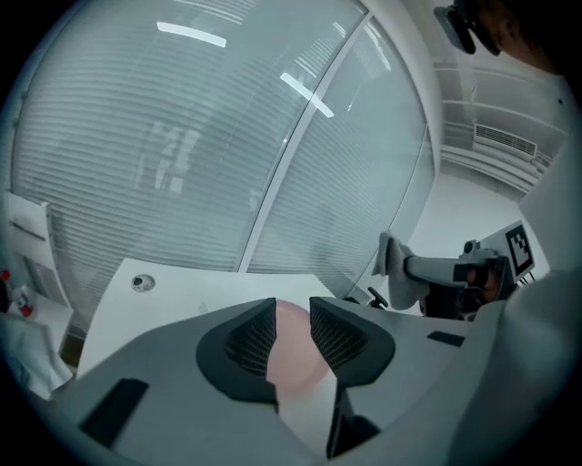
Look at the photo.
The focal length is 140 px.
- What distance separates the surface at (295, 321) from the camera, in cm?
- The camera is 36.2 cm from the surface at (295, 321).
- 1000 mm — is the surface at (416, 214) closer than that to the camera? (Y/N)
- N.
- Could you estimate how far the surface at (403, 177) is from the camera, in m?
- Roughly 0.815 m from the viewpoint.
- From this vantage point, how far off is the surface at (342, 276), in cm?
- It's 93.5 cm away.
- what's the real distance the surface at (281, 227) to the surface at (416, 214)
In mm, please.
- Around 1800 mm.
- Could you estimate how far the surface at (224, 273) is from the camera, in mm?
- Looks like 424 mm.
